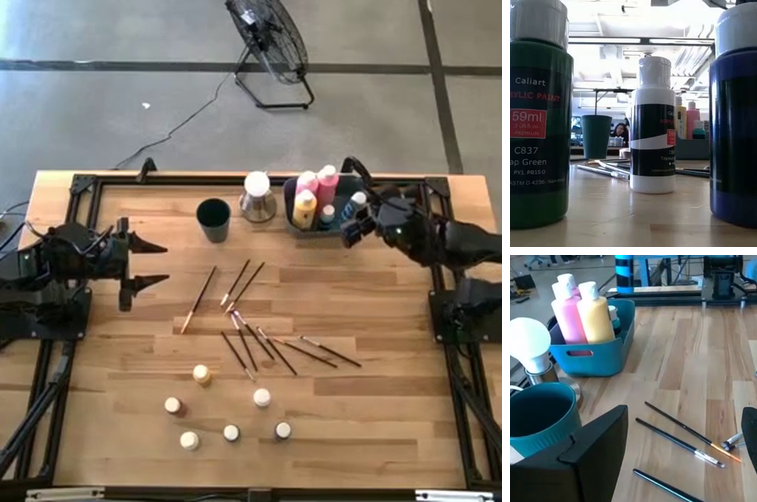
1. How far away is the blue bin at pixel [598, 356] from the hand's fingertips in cm?
33.5
